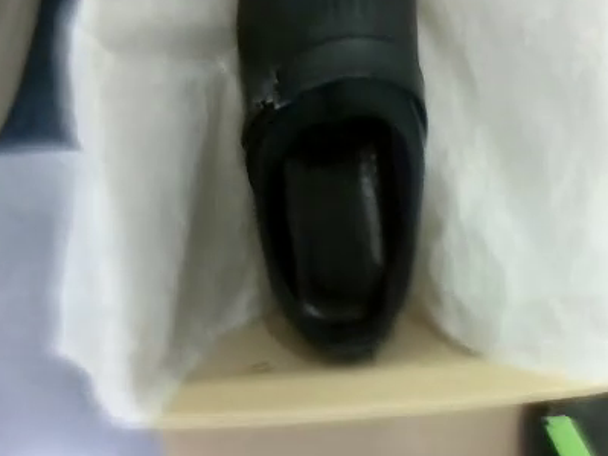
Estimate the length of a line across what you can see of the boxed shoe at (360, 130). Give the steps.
Real span: about 7.5 cm
Edge pixels: (242, 136), (425, 128)
Span in the image = sqrt((425 - 242)^2 + (136 - 128)^2) = 183 px
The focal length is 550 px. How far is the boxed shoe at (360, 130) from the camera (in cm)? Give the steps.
Distance = focal length * real span / span in the image = 550 * 7.5 / 183 = 22.5 cm
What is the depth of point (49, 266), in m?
1.14
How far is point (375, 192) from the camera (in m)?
0.23
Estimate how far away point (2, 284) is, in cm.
114.0
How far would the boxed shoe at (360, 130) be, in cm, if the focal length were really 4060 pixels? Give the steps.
Distance = focal length * real span / span in the image = 4060 * 7.5 / 183 = 166.4 cm
